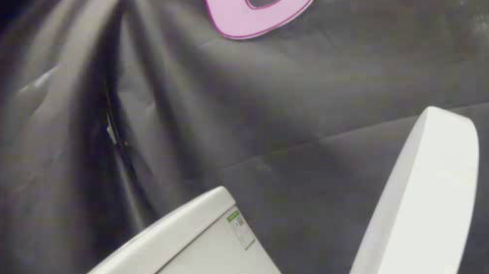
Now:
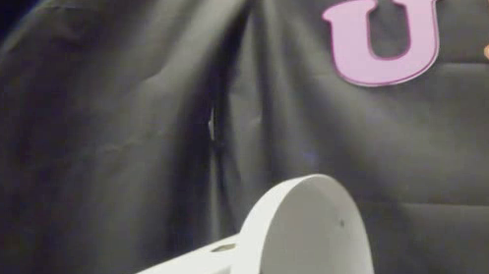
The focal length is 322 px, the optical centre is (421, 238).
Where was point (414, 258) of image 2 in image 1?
[357, 195]
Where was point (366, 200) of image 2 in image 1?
[284, 148]
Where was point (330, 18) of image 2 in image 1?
out of view
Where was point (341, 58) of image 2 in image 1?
[221, 20]
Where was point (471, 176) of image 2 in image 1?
[388, 91]
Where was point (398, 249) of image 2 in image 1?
[338, 190]
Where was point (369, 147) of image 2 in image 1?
[272, 94]
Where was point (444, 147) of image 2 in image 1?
[349, 70]
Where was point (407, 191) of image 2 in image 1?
[325, 125]
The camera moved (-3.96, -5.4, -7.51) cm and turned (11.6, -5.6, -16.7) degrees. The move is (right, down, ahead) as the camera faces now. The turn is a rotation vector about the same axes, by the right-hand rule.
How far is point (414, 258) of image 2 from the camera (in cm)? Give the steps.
In image 1: (357, 195)
Lens distortion: too large to triangulate
Estimated depth ≈ 83.0 cm
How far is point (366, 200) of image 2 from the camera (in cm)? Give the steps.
In image 1: (284, 148)
Lens distortion: too large to triangulate
Estimated depth ≈ 81.4 cm
